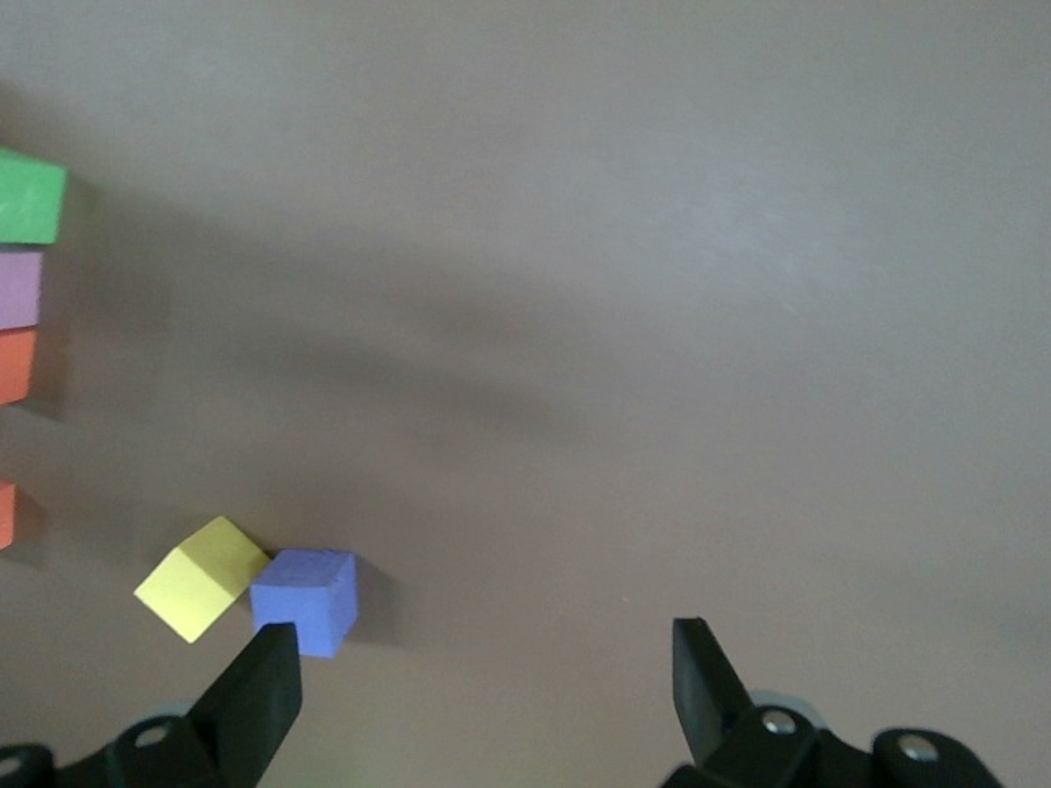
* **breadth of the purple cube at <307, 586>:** 8.2 centimeters.
